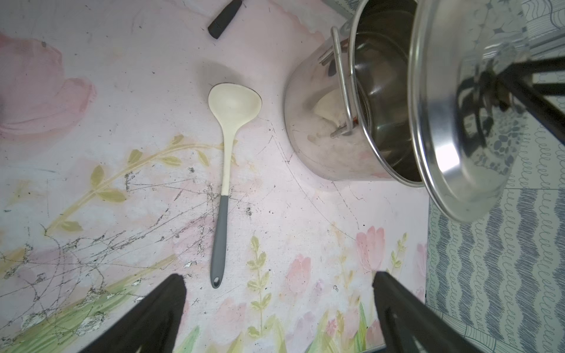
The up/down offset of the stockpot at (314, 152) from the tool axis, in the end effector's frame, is 33 millimetres down.
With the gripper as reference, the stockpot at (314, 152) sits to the right.
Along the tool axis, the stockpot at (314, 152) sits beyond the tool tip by 242 millimetres.
